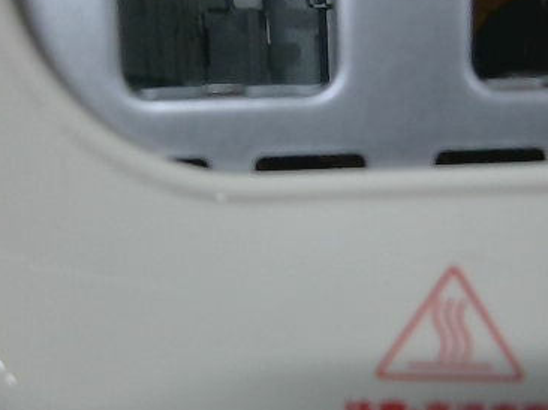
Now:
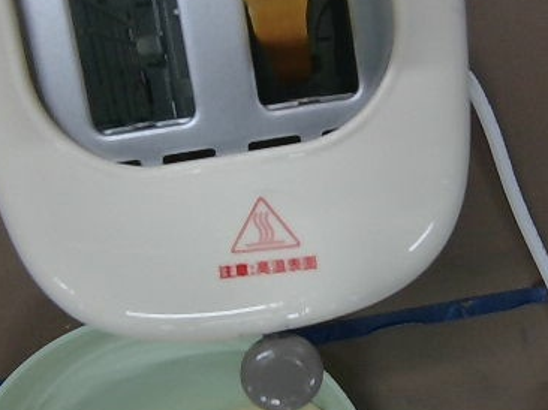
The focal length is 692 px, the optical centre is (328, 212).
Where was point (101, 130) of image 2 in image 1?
[136, 89]
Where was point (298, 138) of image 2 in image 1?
[540, 154]
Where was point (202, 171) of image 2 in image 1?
[336, 197]
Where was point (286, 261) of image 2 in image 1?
[488, 408]
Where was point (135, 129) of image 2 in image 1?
[204, 95]
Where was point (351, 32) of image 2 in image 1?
out of view
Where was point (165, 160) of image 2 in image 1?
[260, 165]
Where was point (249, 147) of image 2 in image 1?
[436, 160]
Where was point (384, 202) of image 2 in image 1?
out of view
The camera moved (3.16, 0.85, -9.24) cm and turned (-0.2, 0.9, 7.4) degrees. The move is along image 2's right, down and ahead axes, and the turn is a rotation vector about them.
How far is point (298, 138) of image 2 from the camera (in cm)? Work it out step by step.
Match in image 1: (540, 154)
Lens distortion: small
Corrected for the turn = (540, 154) rotated by (0.2, -0.9, -7.4) degrees = (519, 126)
Disparity in x = 519 − 298 = 221 px
Pixels from centre = 519 − 328 = 191 px
Depth = (focal length × move right − pixels from centre × move ahead) / disparity = (692 × 3.16 − 191 × (-9.24)) / 221 = (2186.72 − (-1764.84)) / 221 = 3951.56 / 221 = 17.9 cm
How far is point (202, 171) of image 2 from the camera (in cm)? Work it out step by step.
Match in image 1: (336, 197)
Lens distortion: small
Corrected for the turn = (336, 197) rotated by (0.2, -0.9, -7.4) degrees = (323, 194)
Disparity in x = 323 − 202 = 121 px
Pixels from centre = 323 − 328 = -5 px
Depth = (focal length × move right − pixels from centre × move ahead) / disparity = (692 × 3.16 − (-5) × (-9.24)) / 121 = (2186.72 − 46.2) / 121 = 2140.52 / 121 = 17.7 cm
